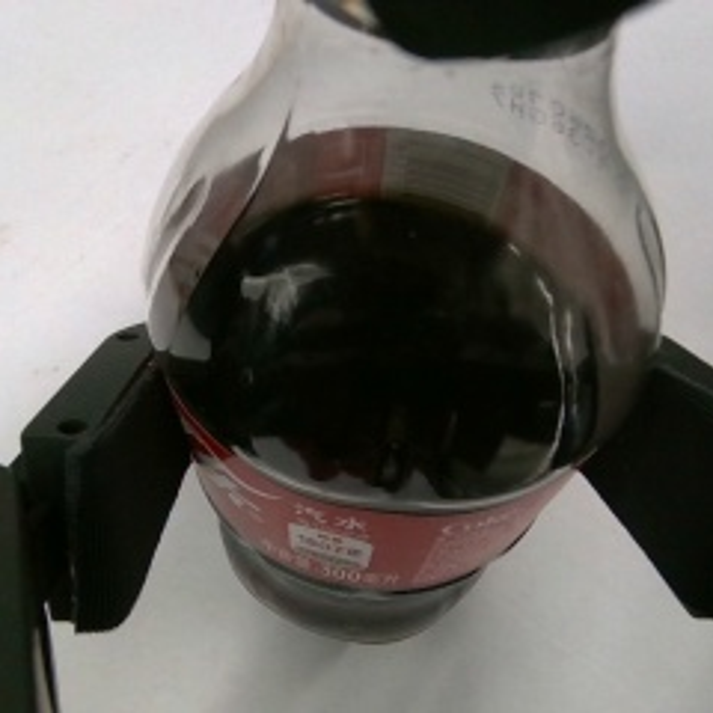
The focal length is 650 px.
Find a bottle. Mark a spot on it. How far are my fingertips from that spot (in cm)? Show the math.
Where the fingertips would meet: at (391, 399), depth ≈ 11.4 cm
Bottle: at (402, 274), depth ≈ 6.7 cm
Forward = object depth - fingertip depth = 6.7 - 11.4 = -4.7 cm
Right of the fingertips ≈ -0.3 cm
Down from the fingertips ≈ -1.6 cm
Total distance = √(forward² + right² + down²) = √((-4.7)² + (-0.3)² + (-1.6)²) = 5.0 cm
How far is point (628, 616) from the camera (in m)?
0.178
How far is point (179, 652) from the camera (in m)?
0.169
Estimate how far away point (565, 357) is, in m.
0.072
